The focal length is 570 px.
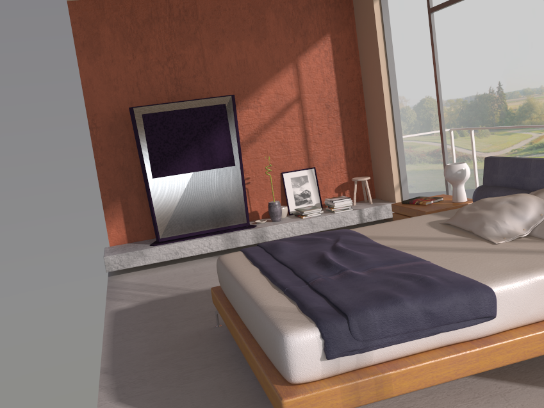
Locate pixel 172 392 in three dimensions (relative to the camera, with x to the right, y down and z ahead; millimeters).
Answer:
(-586, 1108, 3370)

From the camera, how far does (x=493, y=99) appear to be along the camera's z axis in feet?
72.1

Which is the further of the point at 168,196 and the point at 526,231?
the point at 168,196

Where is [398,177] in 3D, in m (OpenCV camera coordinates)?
(1.58, -0.33, 7.07)

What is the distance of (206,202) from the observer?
659 centimetres

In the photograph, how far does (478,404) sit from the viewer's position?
2.78 m

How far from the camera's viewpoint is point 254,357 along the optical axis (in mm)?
2963

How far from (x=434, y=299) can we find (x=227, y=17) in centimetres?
520

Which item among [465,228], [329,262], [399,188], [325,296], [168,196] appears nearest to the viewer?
[325,296]

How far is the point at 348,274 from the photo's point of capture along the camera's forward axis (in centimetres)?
310

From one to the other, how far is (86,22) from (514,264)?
17.8ft

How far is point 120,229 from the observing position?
6830mm

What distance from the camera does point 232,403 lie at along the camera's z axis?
314 cm

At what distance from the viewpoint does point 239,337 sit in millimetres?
3298

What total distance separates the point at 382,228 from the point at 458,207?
92 cm

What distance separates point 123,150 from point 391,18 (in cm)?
1884

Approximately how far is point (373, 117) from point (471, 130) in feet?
4.00

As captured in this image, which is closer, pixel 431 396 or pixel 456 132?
pixel 431 396

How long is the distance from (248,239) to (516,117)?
722 inches

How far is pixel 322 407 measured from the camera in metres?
2.51

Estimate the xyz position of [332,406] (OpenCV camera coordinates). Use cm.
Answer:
(27, 89, 252)

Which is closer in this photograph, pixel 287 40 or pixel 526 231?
pixel 526 231

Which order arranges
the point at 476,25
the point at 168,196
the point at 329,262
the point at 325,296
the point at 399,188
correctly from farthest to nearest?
1. the point at 476,25
2. the point at 399,188
3. the point at 168,196
4. the point at 329,262
5. the point at 325,296
